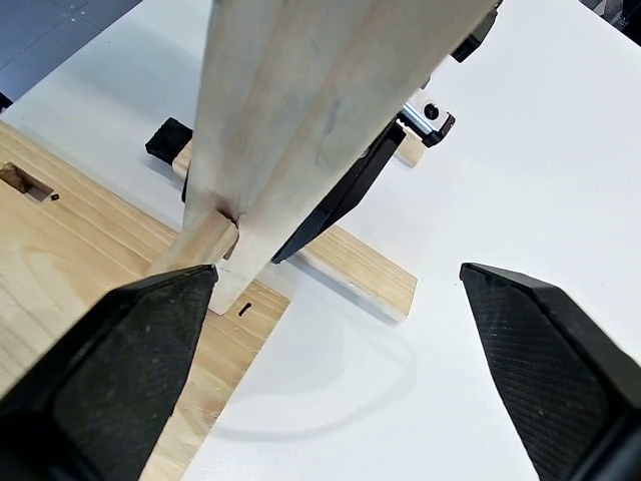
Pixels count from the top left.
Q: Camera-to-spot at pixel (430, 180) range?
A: Around 28.3 cm.
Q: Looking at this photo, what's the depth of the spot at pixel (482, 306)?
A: Around 9.1 cm.
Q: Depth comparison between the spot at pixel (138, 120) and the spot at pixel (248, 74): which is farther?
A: The spot at pixel (138, 120).
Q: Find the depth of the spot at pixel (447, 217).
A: Around 27.5 cm.
